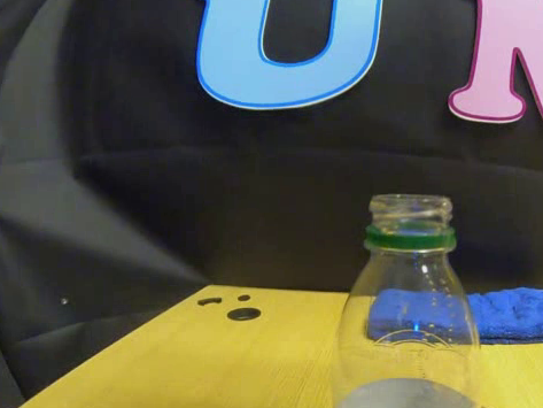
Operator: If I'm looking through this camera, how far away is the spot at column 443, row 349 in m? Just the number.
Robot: 0.101
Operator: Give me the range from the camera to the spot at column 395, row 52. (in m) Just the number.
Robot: 0.463
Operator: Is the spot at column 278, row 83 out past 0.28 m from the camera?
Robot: Yes.
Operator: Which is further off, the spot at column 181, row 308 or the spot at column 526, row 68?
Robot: spot at column 181, row 308
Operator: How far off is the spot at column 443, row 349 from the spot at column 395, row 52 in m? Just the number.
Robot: 0.482
